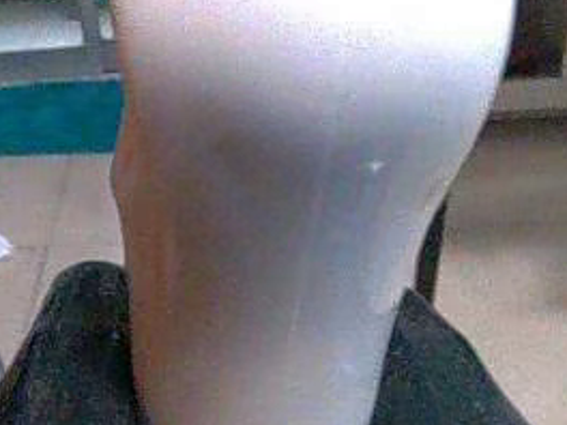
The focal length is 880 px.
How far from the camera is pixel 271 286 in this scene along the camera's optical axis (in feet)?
0.190

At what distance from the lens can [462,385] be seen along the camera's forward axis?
2.77 inches

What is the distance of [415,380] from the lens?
0.070m

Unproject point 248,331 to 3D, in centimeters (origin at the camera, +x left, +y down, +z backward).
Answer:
(0.3, 0.8, -5.9)

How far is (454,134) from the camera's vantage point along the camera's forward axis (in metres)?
0.060

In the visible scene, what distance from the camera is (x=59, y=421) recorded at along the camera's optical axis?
6.2 centimetres

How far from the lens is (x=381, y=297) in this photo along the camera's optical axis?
0.202ft

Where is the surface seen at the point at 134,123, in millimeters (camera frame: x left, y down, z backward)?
(10, -6, -58)

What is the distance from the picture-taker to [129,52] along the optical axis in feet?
0.192

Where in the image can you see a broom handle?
[299, 35]

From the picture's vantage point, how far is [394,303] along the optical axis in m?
0.064
